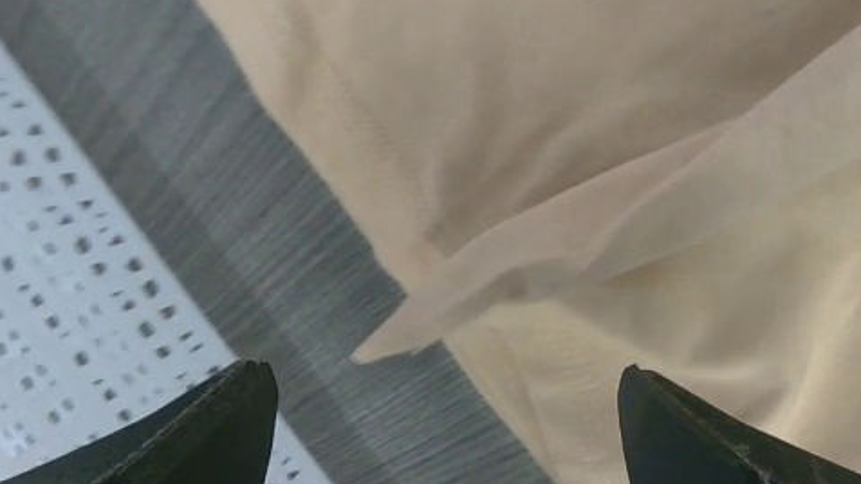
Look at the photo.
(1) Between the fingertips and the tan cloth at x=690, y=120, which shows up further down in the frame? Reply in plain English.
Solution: The fingertips are further down in the frame.
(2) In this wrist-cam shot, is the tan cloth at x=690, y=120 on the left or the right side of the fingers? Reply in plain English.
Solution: The lateral correction needed for the tan cloth at x=690, y=120 is to the right.
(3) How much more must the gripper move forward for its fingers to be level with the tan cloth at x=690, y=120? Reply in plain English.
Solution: Ignoring sideways offset, the tan cloth at x=690, y=120 is ahead of the fingertips along the gripper's pointing direction by 2.1 in.
